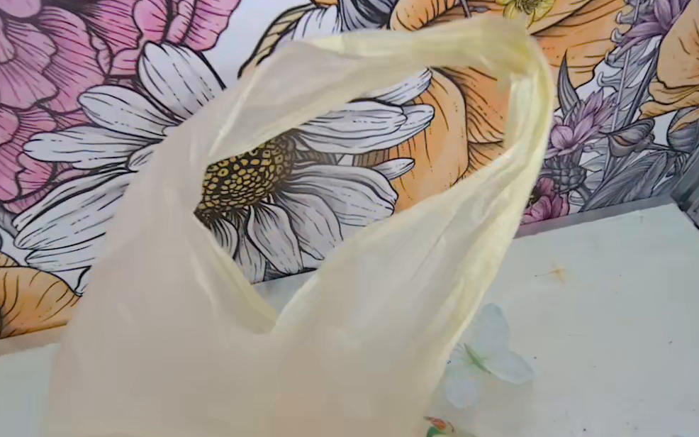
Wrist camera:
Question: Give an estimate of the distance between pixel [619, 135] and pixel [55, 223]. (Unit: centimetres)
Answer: Around 53.5 cm.

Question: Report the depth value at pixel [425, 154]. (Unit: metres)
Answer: Around 0.441 m.

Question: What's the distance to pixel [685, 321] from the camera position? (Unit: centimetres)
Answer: Around 47.8 cm.

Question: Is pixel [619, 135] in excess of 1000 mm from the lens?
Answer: No.

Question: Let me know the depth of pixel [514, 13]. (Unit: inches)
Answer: Around 14.7 in.

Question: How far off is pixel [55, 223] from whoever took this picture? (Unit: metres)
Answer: Around 0.368 m.

